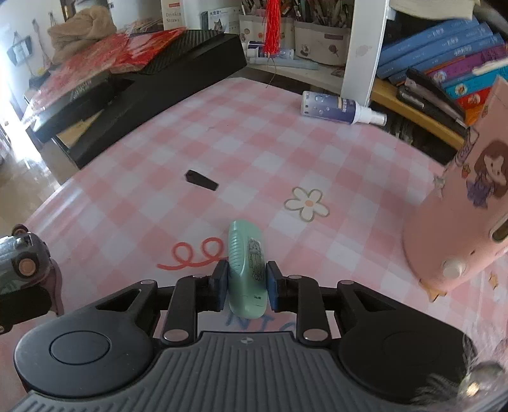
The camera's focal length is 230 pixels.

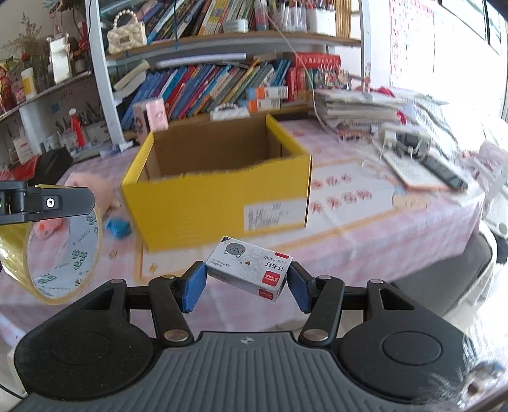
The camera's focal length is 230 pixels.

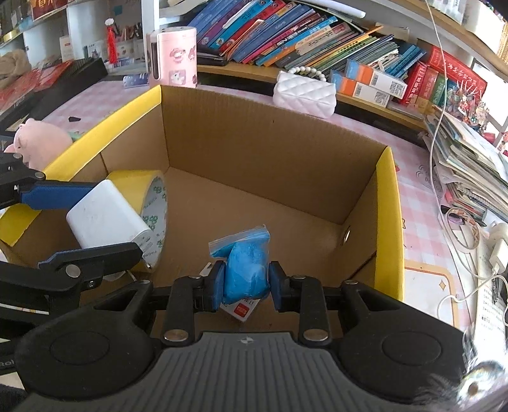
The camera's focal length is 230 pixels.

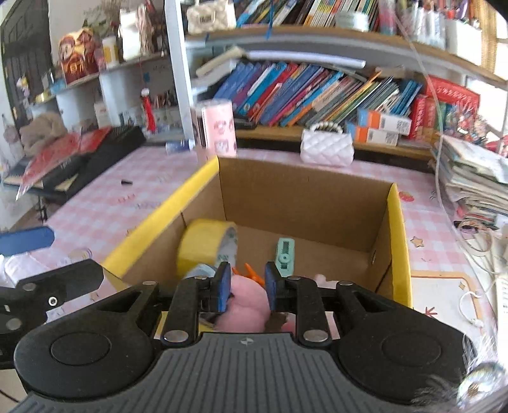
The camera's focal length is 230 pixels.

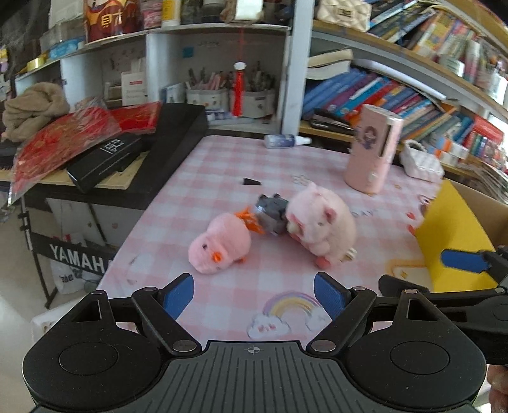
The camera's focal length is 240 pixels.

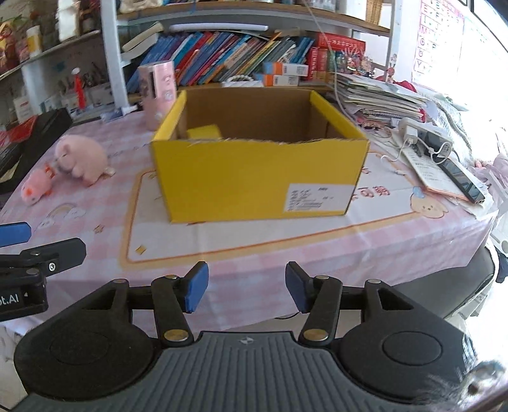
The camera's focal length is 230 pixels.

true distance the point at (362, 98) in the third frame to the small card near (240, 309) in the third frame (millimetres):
514
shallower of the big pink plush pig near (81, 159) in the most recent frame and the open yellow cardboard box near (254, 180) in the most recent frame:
open yellow cardboard box
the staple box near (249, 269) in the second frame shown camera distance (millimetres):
129
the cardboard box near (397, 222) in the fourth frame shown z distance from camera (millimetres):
197
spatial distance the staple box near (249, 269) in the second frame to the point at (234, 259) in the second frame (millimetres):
12
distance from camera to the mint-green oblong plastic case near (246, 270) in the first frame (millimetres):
125
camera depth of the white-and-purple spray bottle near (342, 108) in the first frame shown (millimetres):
263
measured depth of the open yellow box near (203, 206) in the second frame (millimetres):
302
